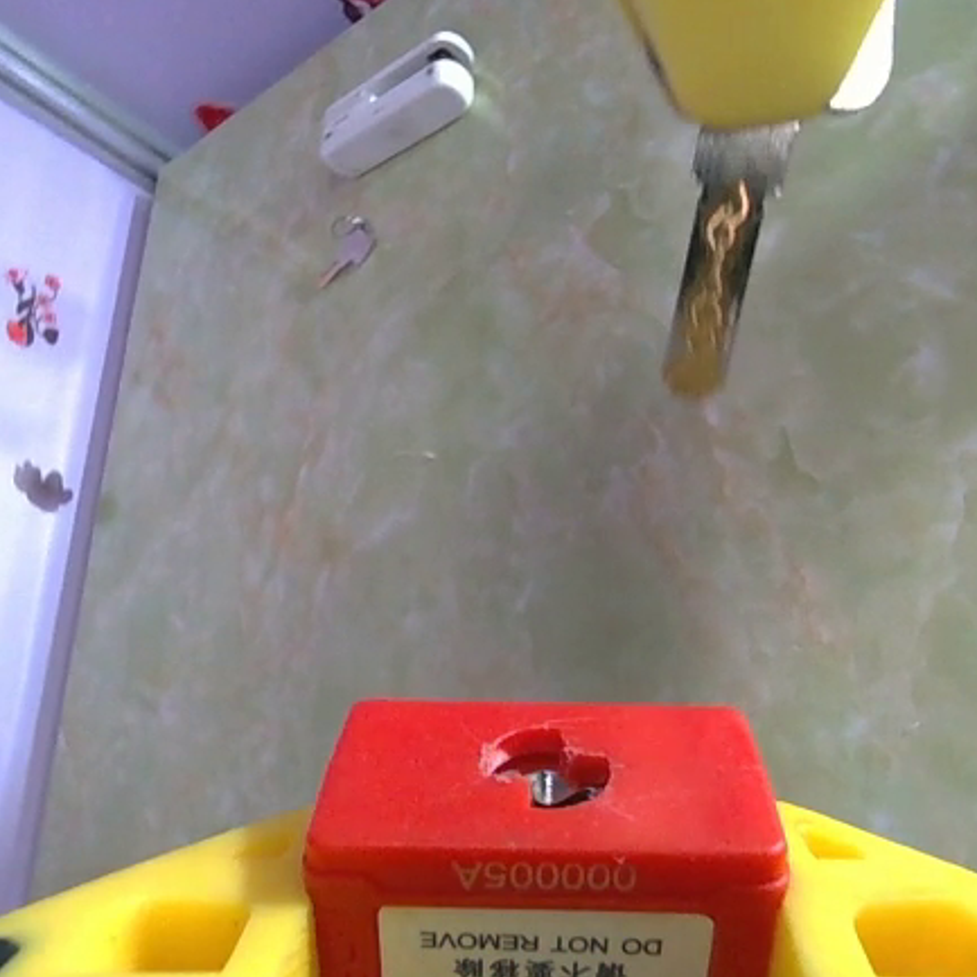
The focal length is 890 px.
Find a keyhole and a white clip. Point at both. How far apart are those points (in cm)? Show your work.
Keyhole: pixel (547, 770), depth ≈ 8.0 cm
White clip: pixel (398, 104), depth ≈ 50.0 cm
Gap in the image plane ≈ 26.9 cm
Depth gap = 50.0 − 8.0 = 42.0 cm
Straight-line distance = √(gap in the image plane² + depth gap²) = √(26.9² + 42.0²) = 49.9 cm
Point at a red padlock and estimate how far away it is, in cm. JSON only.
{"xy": [547, 849], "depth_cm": 6.8}
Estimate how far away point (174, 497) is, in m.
0.561
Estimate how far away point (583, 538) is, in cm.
36.5
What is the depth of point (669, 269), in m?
0.382
